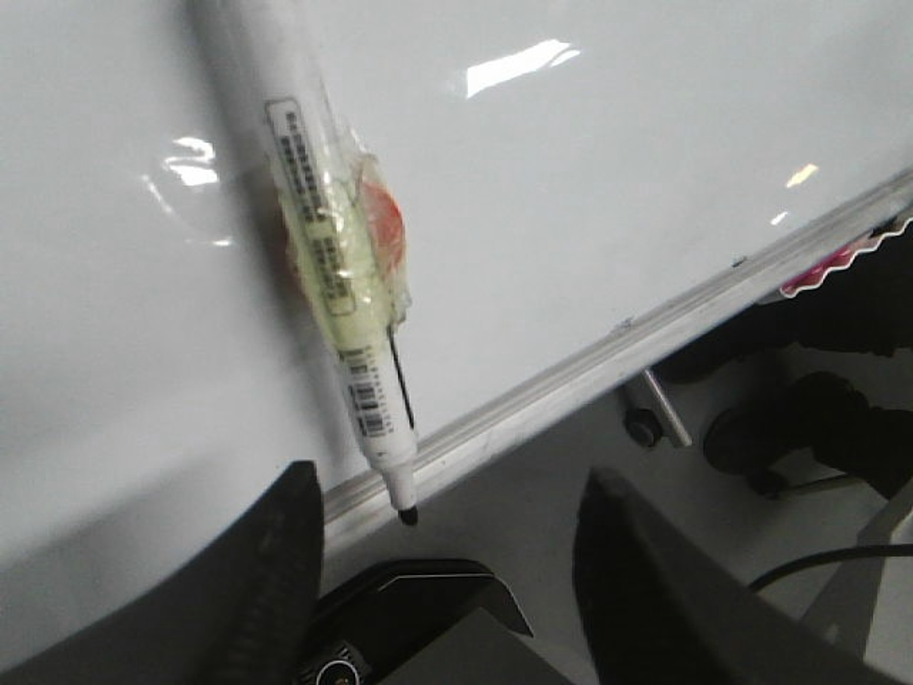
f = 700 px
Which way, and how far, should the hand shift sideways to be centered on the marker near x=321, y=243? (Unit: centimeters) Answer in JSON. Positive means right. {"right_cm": -2.8}
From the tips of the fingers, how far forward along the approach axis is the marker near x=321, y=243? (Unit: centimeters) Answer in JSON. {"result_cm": 5.0}
